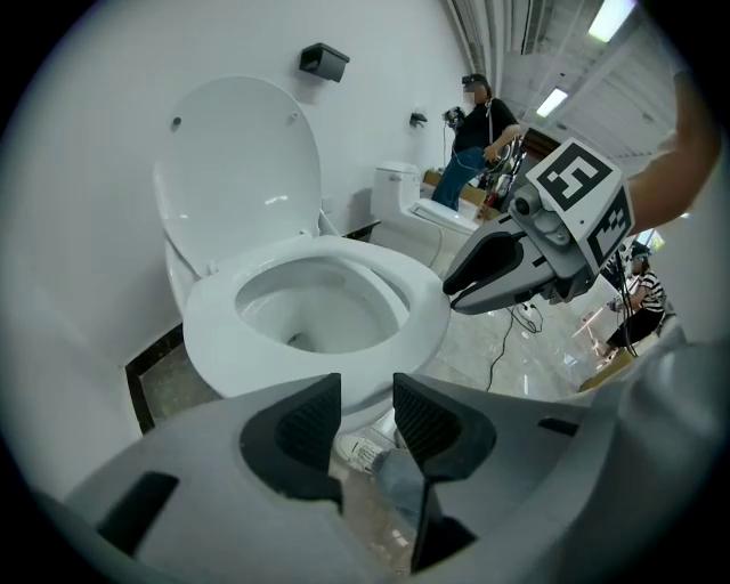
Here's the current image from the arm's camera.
foreground pick, the point at 423,160 vs the lid near 240,160 ... The lid near 240,160
3D distance between the lid near 240,160 and the point at 395,167 ... 879 mm
camera range to the point at 269,258 ... 341 mm
depth order the point at 282,301 vs the point at 273,254 - farther ... The point at 282,301
est. distance the point at 269,258 to the point at 282,301 ... 128 mm
depth to the point at 395,167 ... 874 mm
distance camera to the point at 491,305 ... 126 mm
